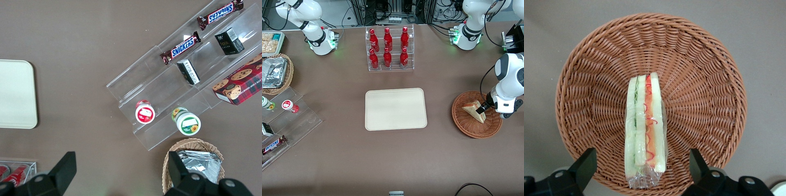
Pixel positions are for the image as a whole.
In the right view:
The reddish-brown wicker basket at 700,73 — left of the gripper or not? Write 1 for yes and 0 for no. 0
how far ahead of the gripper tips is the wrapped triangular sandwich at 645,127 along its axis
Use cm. 4.1
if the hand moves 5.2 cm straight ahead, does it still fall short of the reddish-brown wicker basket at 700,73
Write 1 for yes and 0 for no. 1
